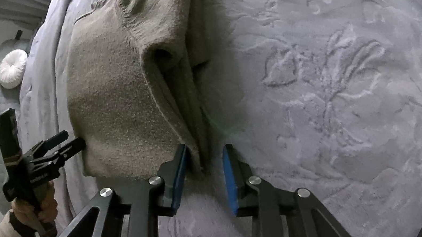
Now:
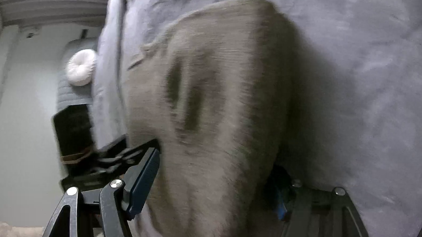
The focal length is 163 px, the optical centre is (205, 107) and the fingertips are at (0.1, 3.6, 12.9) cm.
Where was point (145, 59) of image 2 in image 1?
[95, 10]
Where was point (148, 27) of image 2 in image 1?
out of view
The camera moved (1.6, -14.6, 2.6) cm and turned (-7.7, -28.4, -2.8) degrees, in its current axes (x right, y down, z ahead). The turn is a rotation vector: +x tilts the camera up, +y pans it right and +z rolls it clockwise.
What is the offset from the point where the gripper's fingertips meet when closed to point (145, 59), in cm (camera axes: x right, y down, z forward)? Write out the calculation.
In image 1: (95, 10)
Lens distortion: too large to triangulate
Depth by eye: about 21.1 cm
Right of the camera: about -8.5 cm
Down from the camera: about -6.7 cm
Offset = (right, down, depth) - fingertips = (-8.5, -6.7, 21.1) - (0.1, 3.6, 12.9) = (-8.6, -10.3, 8.2) cm
Between the fingers? no
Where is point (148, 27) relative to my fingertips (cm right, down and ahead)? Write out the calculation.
In image 1: out of view, so can't triangulate
Depth by eye: about 26.0 cm
Right of the camera: about -10.5 cm
Down from the camera: about -14.6 cm
Offset = (right, down, depth) - fingertips = (-10.5, -14.6, 26.0) - (0.1, 3.6, 12.9) = (-10.6, -18.2, 13.1) cm
Between the fingers? no
